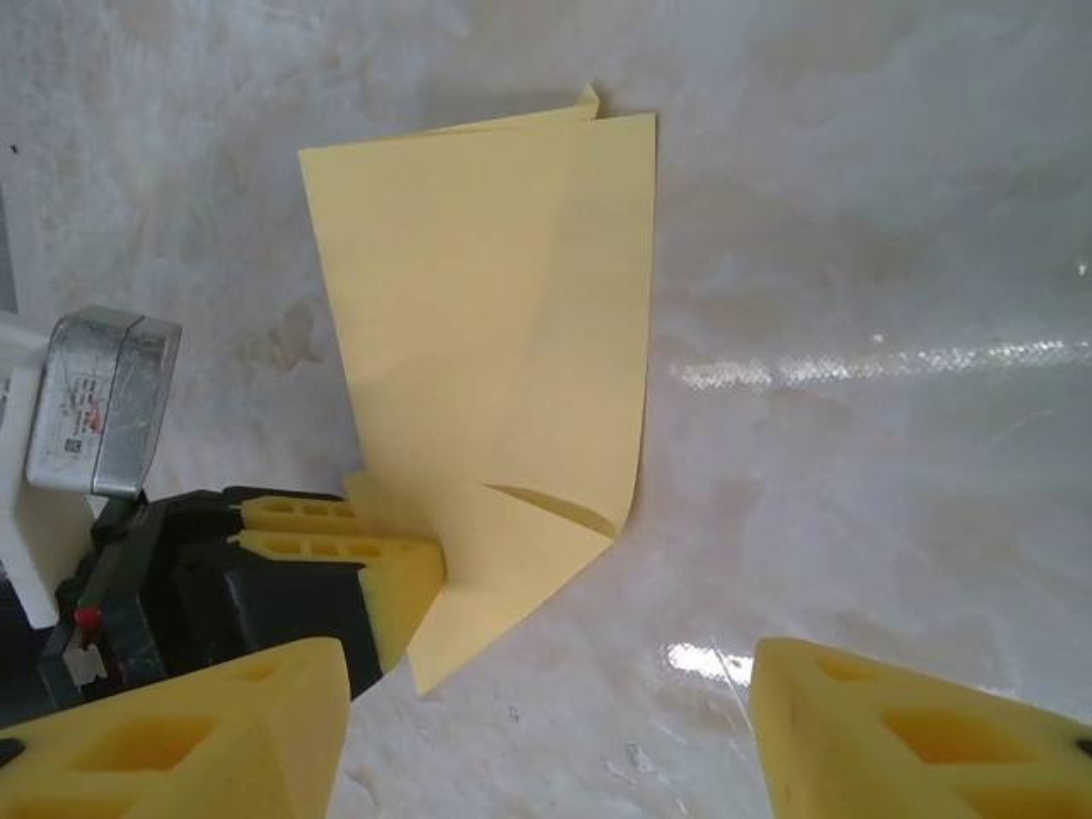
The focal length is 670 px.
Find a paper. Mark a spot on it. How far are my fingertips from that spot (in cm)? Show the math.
Where the fingertips would meet: pixel (551, 670), depth ≈ 9.3 cm
Paper: pixel (495, 325), depth ≈ 19.9 cm
Forward = object depth − fingertip depth = 19.9 − 9.3 = 10.6 cm
Right of the fingertips ≈ -1.6 cm
Down from the fingertips ≈ -6.3 cm
Total distance = √(forward² + right² + down²) = √(10.6² + (-1.6)² + (-6.3)²) = 12.4 cm
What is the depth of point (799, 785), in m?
0.077
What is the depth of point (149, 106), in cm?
36.1
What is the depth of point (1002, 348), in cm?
11.9
